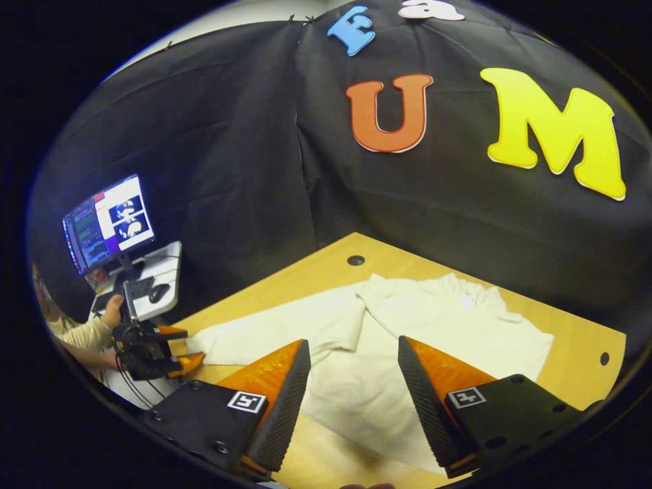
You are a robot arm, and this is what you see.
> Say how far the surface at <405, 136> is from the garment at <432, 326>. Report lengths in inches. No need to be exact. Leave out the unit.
22
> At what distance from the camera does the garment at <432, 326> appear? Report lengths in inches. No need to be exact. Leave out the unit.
15
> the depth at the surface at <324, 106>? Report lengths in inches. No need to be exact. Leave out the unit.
27
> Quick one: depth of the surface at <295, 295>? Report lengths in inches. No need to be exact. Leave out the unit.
22
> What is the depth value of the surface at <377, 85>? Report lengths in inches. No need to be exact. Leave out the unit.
19
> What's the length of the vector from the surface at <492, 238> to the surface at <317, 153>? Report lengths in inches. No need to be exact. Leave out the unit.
29
